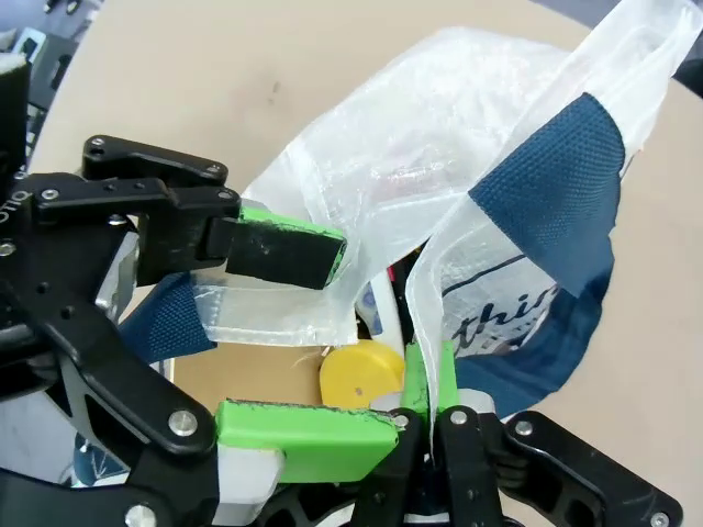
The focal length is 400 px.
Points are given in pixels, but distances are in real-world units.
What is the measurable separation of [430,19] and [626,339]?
0.936 feet

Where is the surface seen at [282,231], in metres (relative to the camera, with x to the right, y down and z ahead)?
(-0.020, -0.014, 0.124)

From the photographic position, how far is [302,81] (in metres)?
0.29

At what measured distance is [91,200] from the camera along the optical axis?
0.284ft

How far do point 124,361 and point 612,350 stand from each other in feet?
0.83

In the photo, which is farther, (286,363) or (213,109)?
(213,109)

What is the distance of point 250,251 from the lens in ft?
0.41

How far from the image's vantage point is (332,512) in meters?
0.10

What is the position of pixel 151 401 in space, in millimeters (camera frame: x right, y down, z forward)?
(-34, 22, 63)

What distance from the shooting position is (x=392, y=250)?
0.449 ft

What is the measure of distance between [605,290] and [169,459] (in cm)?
23.9

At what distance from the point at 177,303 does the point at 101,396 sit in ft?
0.21

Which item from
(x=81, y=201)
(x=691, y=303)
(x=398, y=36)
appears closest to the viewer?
(x=81, y=201)

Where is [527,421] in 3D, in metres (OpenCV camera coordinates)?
(0.046, 0.036, 0.089)

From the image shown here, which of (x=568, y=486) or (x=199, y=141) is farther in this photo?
(x=199, y=141)

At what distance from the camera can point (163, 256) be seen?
4.45 inches

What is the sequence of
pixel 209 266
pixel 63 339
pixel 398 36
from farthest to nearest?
pixel 398 36, pixel 209 266, pixel 63 339

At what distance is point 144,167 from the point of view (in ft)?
0.39

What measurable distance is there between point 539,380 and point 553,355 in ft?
0.06

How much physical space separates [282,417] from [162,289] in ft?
0.23

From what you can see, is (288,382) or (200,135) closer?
(288,382)

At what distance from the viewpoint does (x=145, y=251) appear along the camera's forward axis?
0.354 feet

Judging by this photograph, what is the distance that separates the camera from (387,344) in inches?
8.47
